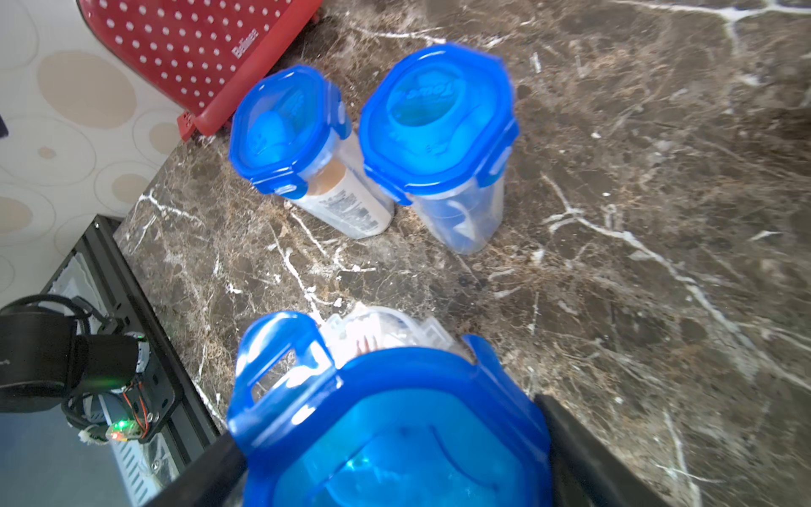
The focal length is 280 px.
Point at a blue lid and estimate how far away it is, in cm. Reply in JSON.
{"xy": [291, 110], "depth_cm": 19.6}
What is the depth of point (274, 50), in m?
0.42
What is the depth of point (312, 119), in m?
0.19
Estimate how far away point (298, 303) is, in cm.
32.7
